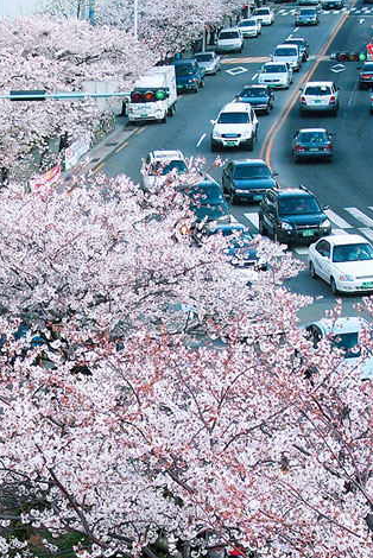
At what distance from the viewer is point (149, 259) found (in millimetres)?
19749

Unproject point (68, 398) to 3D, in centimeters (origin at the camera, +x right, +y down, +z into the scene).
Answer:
(-122, 123, 1384)

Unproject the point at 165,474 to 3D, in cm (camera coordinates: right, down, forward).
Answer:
(-21, 197, 1349)

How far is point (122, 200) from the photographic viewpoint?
2232cm

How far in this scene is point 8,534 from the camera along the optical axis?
58.3ft

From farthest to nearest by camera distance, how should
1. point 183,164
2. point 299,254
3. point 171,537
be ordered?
point 183,164 > point 299,254 > point 171,537

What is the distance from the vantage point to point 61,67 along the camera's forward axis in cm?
5280

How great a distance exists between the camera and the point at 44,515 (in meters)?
13.5

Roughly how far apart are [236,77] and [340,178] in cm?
2606

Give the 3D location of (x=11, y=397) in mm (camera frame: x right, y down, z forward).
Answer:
(-1836, 1242, 14129)

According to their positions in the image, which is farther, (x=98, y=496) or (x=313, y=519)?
(x=98, y=496)

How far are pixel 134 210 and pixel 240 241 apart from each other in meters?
2.68

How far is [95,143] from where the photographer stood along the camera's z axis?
5695 centimetres

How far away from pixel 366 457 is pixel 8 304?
9.73m

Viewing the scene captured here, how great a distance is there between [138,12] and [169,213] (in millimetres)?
53109

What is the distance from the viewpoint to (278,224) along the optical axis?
1525 inches

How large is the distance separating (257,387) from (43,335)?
20.4ft

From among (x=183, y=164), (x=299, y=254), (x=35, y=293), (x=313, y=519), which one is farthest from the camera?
(x=183, y=164)

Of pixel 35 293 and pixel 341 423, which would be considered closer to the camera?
pixel 341 423

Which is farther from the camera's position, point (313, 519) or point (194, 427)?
point (194, 427)

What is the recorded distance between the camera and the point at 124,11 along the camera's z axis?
246 ft

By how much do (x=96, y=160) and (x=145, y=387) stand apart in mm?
40262

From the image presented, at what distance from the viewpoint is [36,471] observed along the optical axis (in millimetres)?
13748
